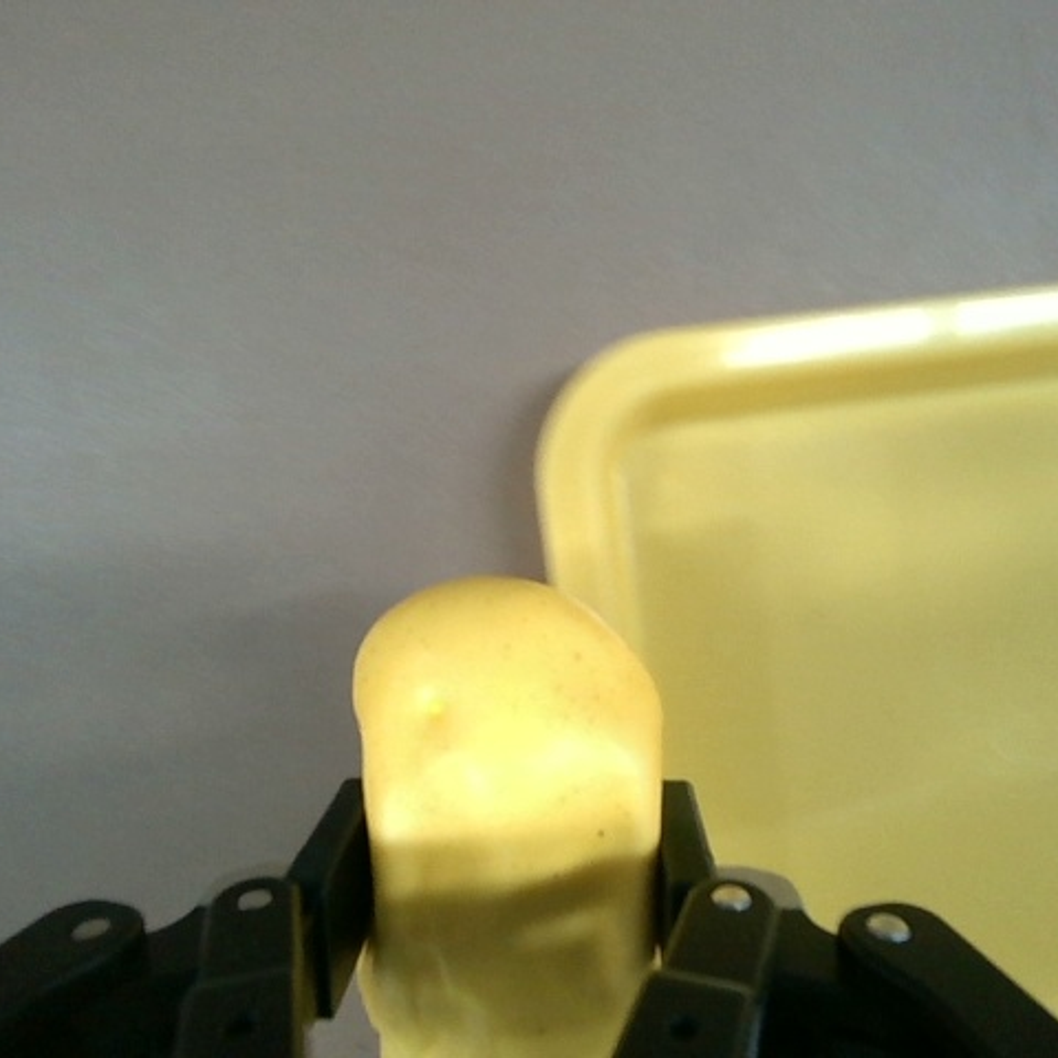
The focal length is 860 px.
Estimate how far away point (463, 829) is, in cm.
12.5
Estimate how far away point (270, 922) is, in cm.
11.0
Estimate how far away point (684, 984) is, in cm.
9.1
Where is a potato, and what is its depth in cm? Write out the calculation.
Position in the image: (508, 710)
Opposite edges: (369, 817), (657, 817)
Size in the image = 657 − 369 = 288 px
Real size ≈ 4.4 cm
Depth = focal length × real size ÷ size in the image = 860 × 4.4 ÷ 288 = 13.1 cm
